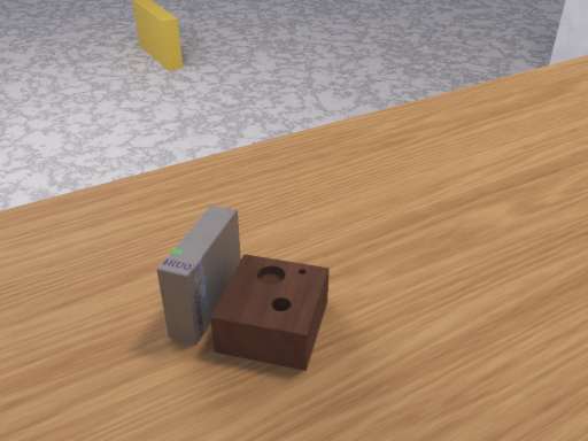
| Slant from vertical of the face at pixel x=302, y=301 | 90 deg |
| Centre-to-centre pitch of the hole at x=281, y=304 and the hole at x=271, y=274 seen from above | 1.4 inches |
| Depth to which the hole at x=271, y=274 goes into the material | 0.3 inches |
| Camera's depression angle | 35 deg |
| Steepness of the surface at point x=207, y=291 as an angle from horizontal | 90 deg |
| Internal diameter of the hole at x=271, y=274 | 0.9 inches |
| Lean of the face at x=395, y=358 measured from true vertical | 90 deg |
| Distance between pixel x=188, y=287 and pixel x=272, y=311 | 2.5 inches |
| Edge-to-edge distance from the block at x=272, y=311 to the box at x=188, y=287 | 0.4 inches |
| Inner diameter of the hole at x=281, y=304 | 0.6 inches |
